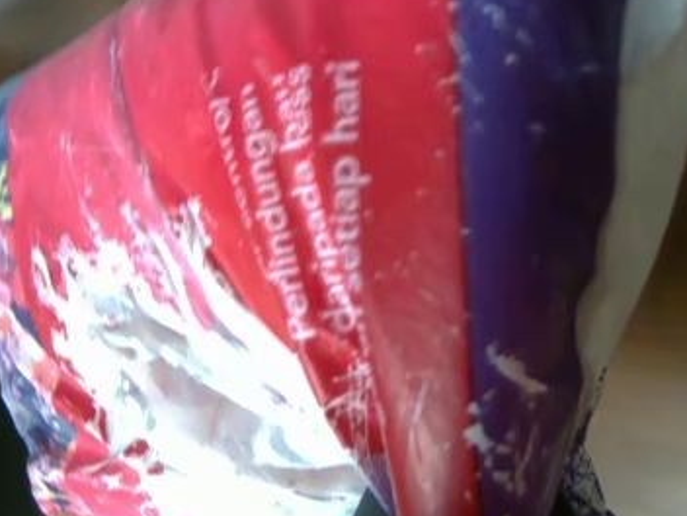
Prompt: What depth does the camera see point column 442, row 481 at? (in cm) Return JSON.
Response: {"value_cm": 6}

Prompt: Point column 6, row 466 or point column 518, row 495, farther from camera? Return JSON.
Response: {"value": "point column 6, row 466"}

Prompt: Is the gap between the camera and point column 36, row 59 smaller than 130 cm? Return JSON.
Response: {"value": true}

Prompt: What distance is point column 680, row 354 from the camera at? (in cm) Return JSON.
Response: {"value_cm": 17}

